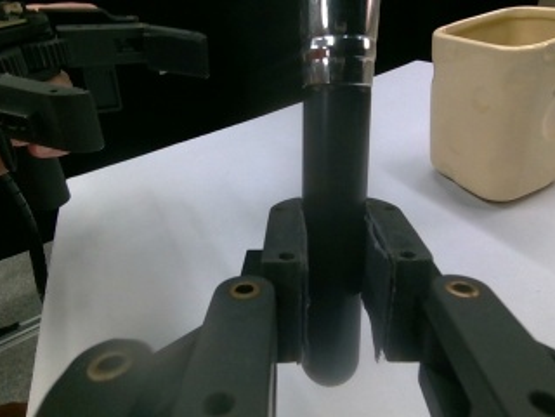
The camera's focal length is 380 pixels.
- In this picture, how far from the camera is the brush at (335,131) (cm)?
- 7.4 cm.
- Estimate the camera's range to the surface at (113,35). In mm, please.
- 207 mm.
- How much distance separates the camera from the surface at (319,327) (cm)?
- 8.6 cm.
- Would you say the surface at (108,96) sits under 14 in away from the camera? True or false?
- True.
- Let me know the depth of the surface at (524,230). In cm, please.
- 23.1 cm.
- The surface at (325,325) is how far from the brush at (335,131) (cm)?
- 4.3 cm.
